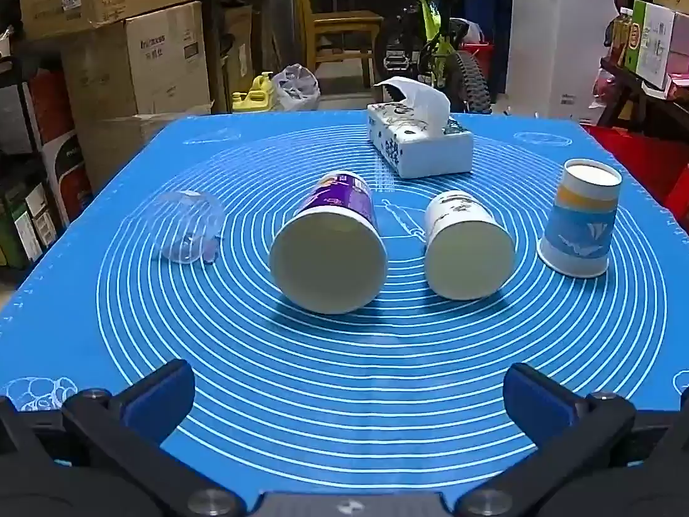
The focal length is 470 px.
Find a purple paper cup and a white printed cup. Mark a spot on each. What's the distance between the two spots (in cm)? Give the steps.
Purple paper cup: pixel (328, 246), depth ≈ 31.1 cm
White printed cup: pixel (467, 246), depth ≈ 32.5 cm
Difference across the image ≈ 9.7 cm
Depth difference = 32.5 - 31.1 = 1.4 cm
Distance = sqrt(difference across the image^2 + depth difference^2) = sqrt(9.7^2 + 1.4^2) = 9.8 cm
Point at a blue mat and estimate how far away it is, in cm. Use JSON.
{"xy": [352, 410], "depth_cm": 26.8}
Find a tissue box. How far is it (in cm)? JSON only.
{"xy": [419, 139], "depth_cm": 49.1}
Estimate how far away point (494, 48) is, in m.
2.090
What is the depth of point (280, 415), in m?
0.264
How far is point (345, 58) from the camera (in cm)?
253.6
